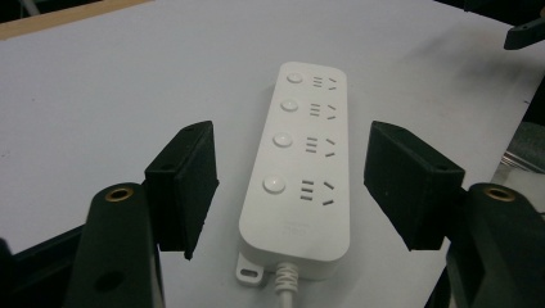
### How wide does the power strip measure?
That'd be about 6.7 centimeters.

